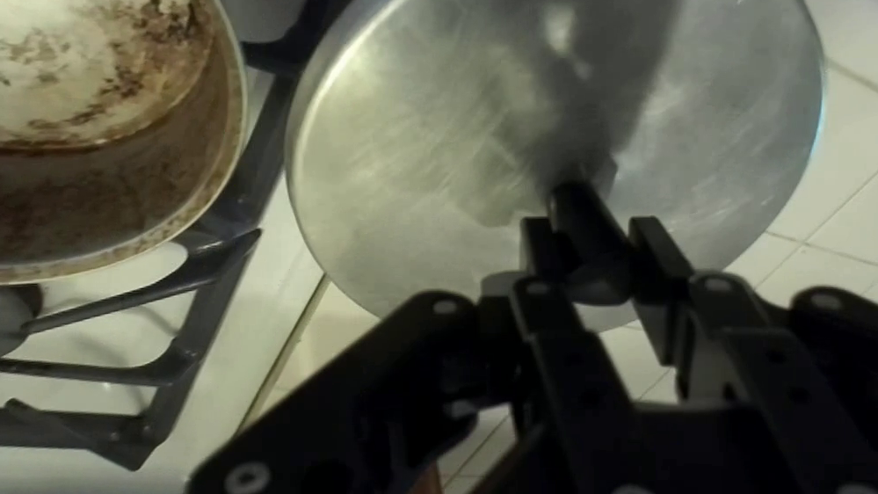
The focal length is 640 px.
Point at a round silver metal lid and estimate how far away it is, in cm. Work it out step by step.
Pixel: (580, 44)
Edges: (288, 132), (821, 57)
Size in the image = √((821 − 288)² + (132 − 57)²) = 538 px
Actual size ≈ 13.6 cm
Distance from the camera = focal length × actual size ÷ size in the image = 640 × 13.6 ÷ 538 = 16.2 cm
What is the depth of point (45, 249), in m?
0.227
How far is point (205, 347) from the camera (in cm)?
40.2
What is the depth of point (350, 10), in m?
0.151
